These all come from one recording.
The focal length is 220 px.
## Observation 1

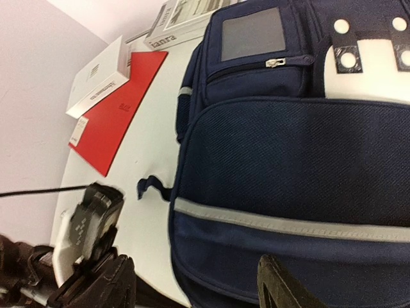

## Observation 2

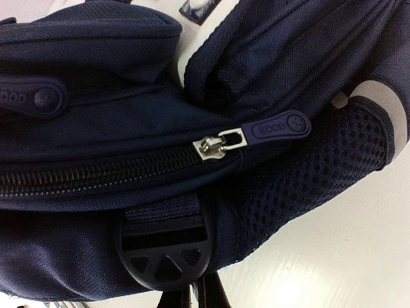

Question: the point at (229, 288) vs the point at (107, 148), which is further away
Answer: The point at (229, 288).

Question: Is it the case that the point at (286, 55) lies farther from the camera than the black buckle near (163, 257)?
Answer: Yes.

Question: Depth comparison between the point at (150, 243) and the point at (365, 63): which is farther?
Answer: The point at (365, 63), it's more distant.

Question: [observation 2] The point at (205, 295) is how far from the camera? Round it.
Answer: Depth: 0.06 meters.

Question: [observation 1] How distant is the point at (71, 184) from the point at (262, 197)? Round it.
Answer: The distance is about 0.55 meters.

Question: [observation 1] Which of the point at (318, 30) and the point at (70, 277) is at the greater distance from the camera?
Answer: The point at (318, 30) is further.

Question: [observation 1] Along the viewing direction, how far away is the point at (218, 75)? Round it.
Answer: Looks like 0.24 meters.

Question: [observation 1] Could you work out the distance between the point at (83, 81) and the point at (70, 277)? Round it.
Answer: Straight line: 0.56 meters.

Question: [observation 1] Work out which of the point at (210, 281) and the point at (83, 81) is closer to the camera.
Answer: Looks like the point at (210, 281).

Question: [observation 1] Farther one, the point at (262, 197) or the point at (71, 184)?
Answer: I'd go with the point at (71, 184).

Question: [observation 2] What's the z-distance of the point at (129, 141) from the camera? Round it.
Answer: Its depth is about 0.08 meters.

